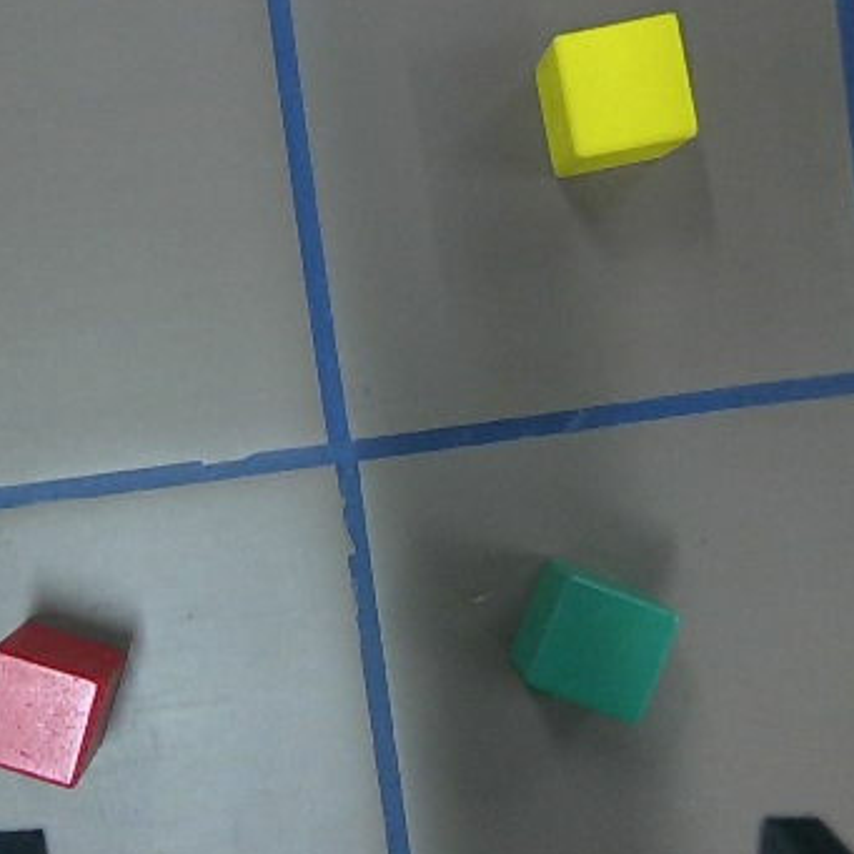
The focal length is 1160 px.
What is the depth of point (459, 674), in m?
0.52
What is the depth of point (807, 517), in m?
0.52
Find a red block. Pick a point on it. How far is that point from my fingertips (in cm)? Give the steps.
Where the fingertips would meet: pixel (394, 849), depth: about 16.0 cm
Red block: pixel (51, 679), depth: about 47.5 cm
Forward = object depth - fingertip depth = 47.5 - 16.0 = 31.5 cm
Right of the fingertips: about -11.6 cm
Down from the fingertips: about 4.3 cm
Total distance = sqrt(forward^2 + right^2 + down^2) = sqrt(31.5^2 + (-11.6)^2 + 4.3^2) = 33.8 cm
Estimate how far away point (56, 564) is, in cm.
52.3
